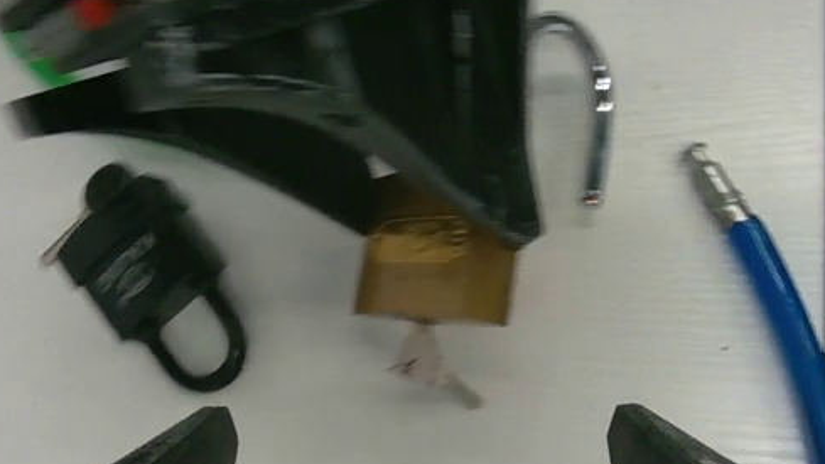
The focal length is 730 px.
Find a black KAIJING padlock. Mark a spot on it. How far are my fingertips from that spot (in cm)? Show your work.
Where the fingertips would meet: at (423, 421), depth ~ 14.9 cm
Black KAIJING padlock: at (140, 258), depth ~ 29.5 cm
Ahead = object depth - fingertip depth = 29.5 - 14.9 = 14.6 cm
Right of the fingertips ~ -11.6 cm
Down from the fingertips ~ -4.7 cm
Distance = sqrt(ahead**2 + right**2 + down**2) = sqrt(14.6**2 + (-11.6)**2 + (-4.7)**2) = 19.2 cm
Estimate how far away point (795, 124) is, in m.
0.258
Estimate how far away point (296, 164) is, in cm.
23.9
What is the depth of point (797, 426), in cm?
25.7
